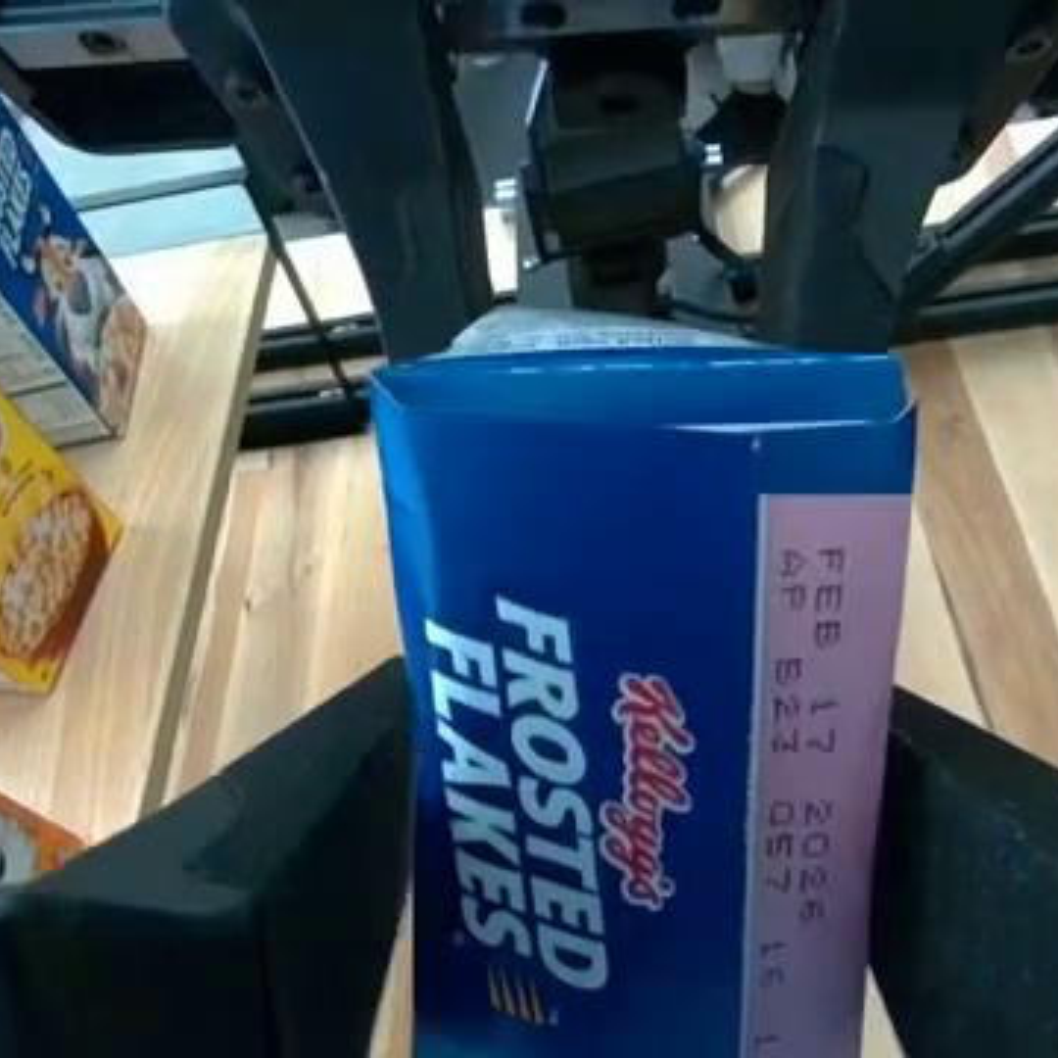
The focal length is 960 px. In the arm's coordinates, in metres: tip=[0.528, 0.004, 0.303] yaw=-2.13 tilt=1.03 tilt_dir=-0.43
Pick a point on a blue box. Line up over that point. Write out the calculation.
Blue box: pixel (639, 706)
Spot straight below the gripper: (629, 704)
Offset right in the image ≈ 0.004 m
Offset up in the image ≈ -0.015 m
Image right, in the arm's axes = (cos(yaw), sin(yaw)) = (cos(-2.13), sin(-2.13)) = (-0.531, -0.848)
Image up, in the arm's axes = (-sin(yaw), cos(yaw)) = (0.848, -0.531)
Move = offset right · image right + offset up · image up = 0.004 · (-0.531, -0.848) + (-0.015) · (0.848, -0.531) = (-0.015, 0.005) m
Target = tip + move = (0.528, 0.004) + (-0.015, 0.005) = (0.513, 0.009) m
Distance to move = √((-0.015)² + 0.005²) = 0.016 m
Already lined up (within 0.02 m)? 0.016 < 0.02, so yes
